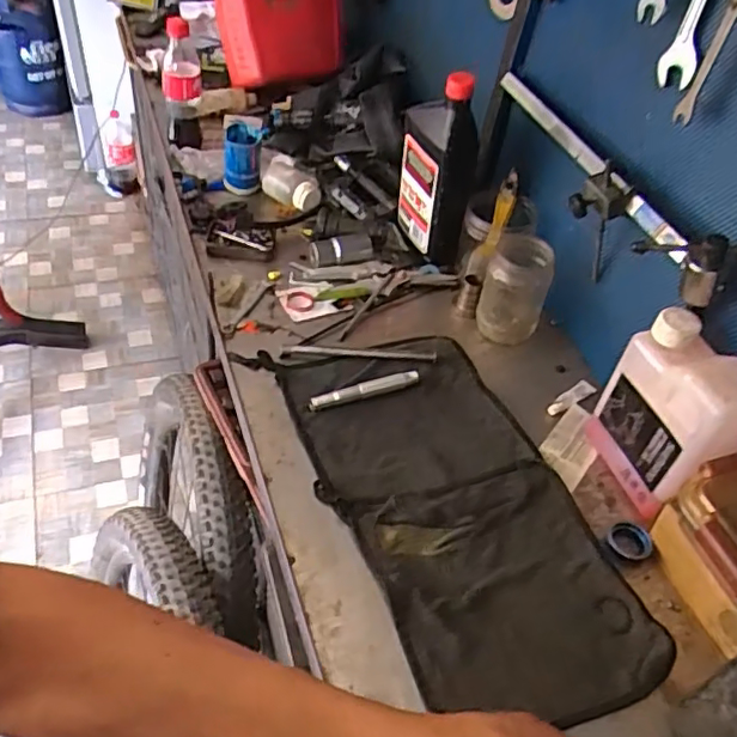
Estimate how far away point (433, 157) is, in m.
0.820
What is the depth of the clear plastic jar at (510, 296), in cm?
79.8
